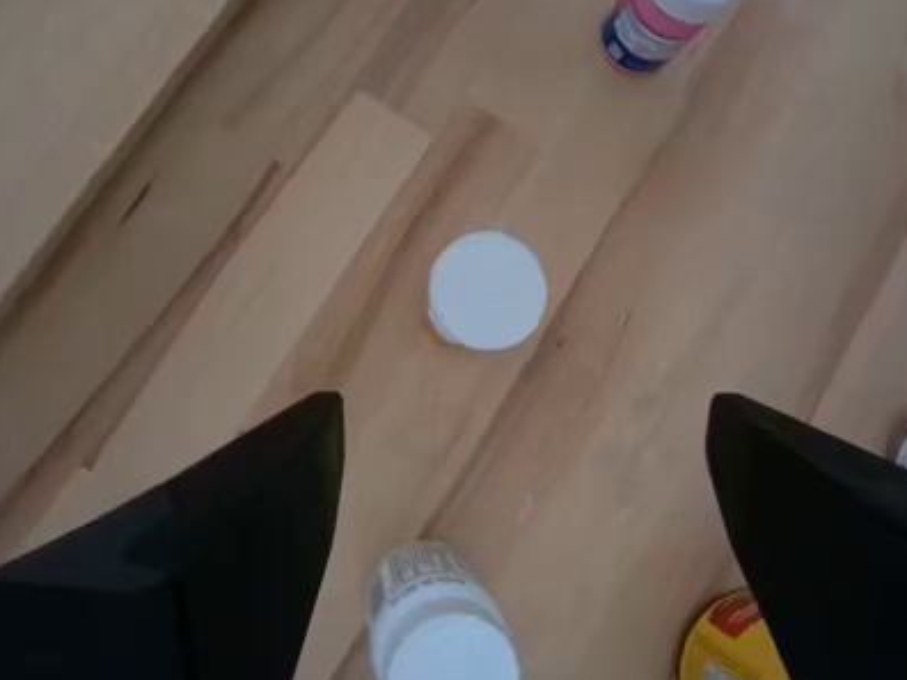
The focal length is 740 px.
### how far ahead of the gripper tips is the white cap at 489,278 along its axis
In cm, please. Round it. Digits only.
17

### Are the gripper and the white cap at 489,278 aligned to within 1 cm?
Nope

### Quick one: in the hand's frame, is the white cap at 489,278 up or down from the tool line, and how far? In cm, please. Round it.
3 down

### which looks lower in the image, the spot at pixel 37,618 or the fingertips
The spot at pixel 37,618

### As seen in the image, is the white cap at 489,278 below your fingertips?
Nope

